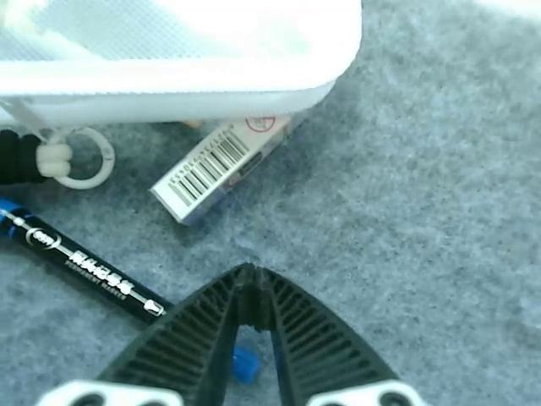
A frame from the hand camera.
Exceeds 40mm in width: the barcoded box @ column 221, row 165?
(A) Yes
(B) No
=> B
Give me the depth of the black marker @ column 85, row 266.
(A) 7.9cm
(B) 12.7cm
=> B
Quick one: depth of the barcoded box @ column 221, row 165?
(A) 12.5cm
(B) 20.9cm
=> A
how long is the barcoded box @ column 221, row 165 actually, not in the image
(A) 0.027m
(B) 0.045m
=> B
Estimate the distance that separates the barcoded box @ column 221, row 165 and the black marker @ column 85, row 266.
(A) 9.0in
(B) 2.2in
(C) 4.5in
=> B
